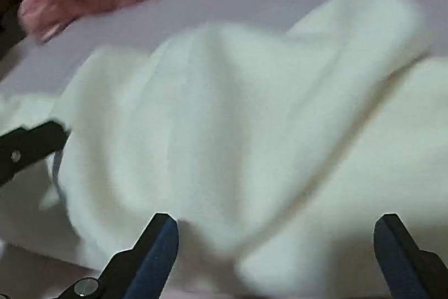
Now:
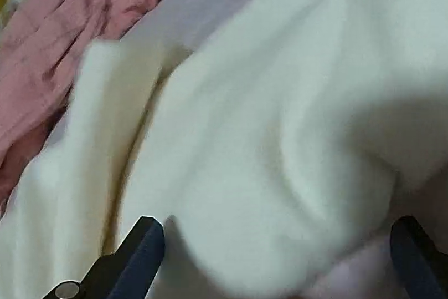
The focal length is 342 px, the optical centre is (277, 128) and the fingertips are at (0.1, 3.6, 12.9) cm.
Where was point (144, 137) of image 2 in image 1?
[384, 105]
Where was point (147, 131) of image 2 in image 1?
[387, 102]
